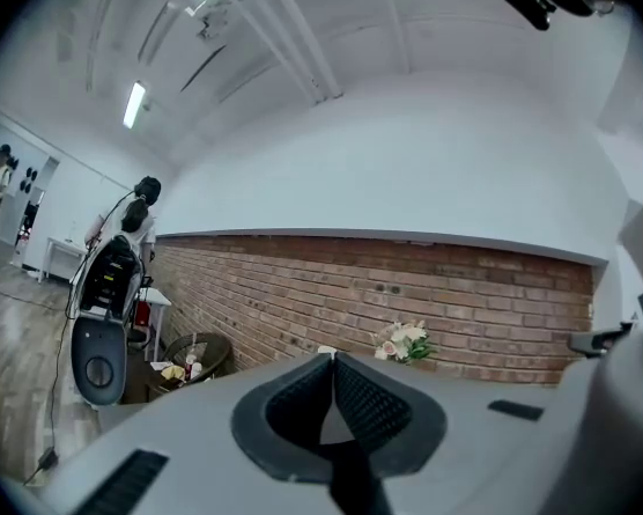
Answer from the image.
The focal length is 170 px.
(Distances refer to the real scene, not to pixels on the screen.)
how far apart point (425, 380) and point (272, 249)
Tell me briefly.
Somewhere around 1164 mm.
How far is the brick wall at (303, 292) from me, looking through this camera? Tell me briefly.
948 mm from the camera.
How far does the camera sit from point (329, 276)? Tell me briefly.
911 mm from the camera.
Camera-to-point (193, 353) range? Answer in a sentence.
Its depth is about 950 mm.
how far behind point (354, 176), depth-wise, is point (272, 249)? Tell me briefly.
About 275 mm.
Find the distance between the brick wall at (303, 292) and point (330, 263). Tell me briefly.
218 mm
Distance from camera: which is greater, point (425, 380) or point (330, 263)? Answer in a sentence.
Point (330, 263) lies farther out.
